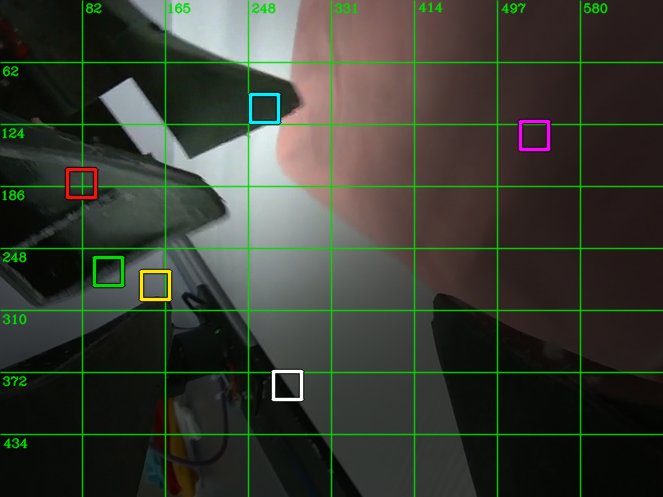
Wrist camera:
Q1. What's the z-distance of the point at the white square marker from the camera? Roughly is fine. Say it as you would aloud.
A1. Forty-eight centimetres.

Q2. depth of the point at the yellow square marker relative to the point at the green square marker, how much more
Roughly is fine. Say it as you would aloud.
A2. Sixty-nine centimetres.

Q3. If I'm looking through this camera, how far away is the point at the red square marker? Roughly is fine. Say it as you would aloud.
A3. Fourteen centimetres.

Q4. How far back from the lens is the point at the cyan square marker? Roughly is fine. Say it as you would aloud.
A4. Twenty-two centimetres.

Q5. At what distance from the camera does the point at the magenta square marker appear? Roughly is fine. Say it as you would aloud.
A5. Twenty centimetres.

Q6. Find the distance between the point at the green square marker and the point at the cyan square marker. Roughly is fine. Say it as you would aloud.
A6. Eleven centimetres.

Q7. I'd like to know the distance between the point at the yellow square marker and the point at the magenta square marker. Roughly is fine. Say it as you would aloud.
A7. Seventy-eight centimetres.

